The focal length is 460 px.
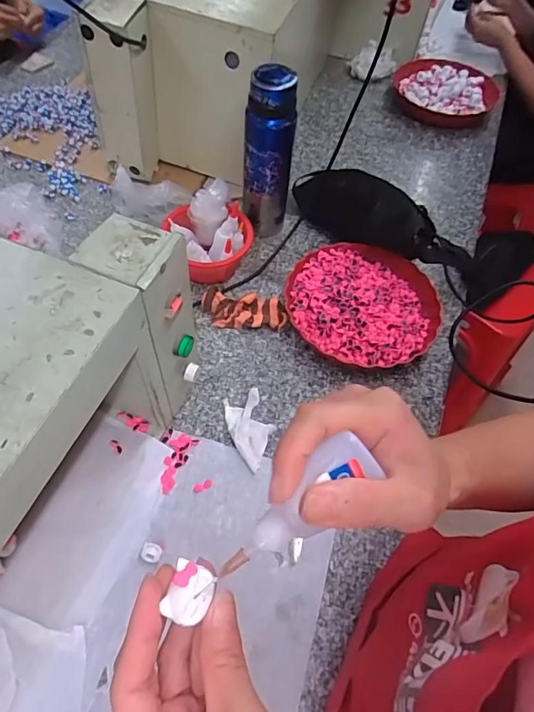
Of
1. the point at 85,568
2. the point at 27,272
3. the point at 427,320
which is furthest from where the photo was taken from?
the point at 427,320

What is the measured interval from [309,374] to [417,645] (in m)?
0.43

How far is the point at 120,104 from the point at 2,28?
618mm

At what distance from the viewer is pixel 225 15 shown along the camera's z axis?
71.4 centimetres

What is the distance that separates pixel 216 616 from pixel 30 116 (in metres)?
1.13

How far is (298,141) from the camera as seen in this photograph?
1040 mm

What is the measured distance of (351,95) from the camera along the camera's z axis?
3.732ft

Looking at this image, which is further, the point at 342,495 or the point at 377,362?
the point at 377,362

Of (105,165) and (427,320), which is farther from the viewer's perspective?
(105,165)

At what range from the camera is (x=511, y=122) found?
4.095ft

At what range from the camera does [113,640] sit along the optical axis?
0.51 metres

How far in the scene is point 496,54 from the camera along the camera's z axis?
125.3 cm

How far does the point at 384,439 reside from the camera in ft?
0.71

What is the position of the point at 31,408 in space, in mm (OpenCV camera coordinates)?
(-180, 40, 344)

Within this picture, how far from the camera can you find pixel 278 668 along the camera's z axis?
51.5cm

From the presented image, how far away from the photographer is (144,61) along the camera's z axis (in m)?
0.75

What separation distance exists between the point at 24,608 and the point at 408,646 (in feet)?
1.36

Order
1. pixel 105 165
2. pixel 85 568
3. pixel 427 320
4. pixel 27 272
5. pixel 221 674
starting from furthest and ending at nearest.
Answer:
pixel 105 165 → pixel 427 320 → pixel 85 568 → pixel 27 272 → pixel 221 674

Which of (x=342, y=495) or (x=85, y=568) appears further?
(x=85, y=568)

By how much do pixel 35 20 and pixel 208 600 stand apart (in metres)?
1.50

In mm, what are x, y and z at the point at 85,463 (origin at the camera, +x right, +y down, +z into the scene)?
(-238, 141, 591)

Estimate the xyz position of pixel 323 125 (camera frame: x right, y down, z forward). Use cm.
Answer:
(13.0, -53.5, 107.6)

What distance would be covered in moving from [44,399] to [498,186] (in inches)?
59.23
